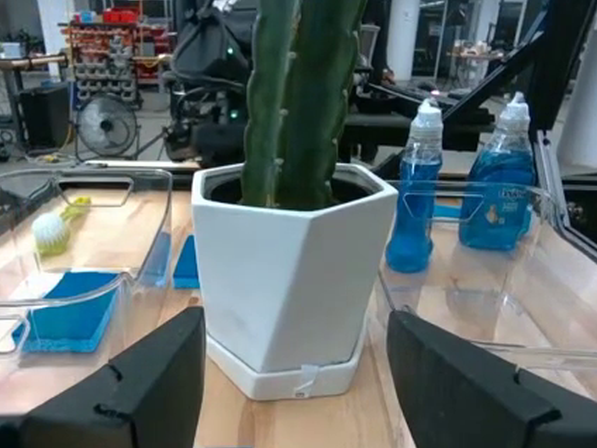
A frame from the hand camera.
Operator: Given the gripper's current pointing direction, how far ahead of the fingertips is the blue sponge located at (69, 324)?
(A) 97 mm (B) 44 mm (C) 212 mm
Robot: C
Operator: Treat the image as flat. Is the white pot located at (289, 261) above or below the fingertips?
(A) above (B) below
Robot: A
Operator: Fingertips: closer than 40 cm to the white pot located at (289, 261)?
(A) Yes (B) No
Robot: A
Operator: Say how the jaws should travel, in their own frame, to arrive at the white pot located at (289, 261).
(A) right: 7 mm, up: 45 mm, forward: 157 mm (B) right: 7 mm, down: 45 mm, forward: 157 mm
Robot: B
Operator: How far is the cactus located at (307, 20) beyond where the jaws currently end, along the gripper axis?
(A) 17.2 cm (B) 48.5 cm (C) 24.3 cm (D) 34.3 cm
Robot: A
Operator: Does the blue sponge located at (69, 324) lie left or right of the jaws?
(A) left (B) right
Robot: A
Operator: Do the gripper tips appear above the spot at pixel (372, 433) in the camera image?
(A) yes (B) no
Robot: A
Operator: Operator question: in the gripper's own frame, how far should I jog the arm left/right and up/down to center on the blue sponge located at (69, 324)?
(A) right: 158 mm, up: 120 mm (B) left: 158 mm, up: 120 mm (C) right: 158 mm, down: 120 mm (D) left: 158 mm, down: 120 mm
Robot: D
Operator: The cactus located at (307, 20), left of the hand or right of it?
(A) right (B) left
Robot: A
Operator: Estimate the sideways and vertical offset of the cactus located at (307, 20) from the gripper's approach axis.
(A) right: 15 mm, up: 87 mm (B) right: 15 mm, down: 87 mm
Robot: A
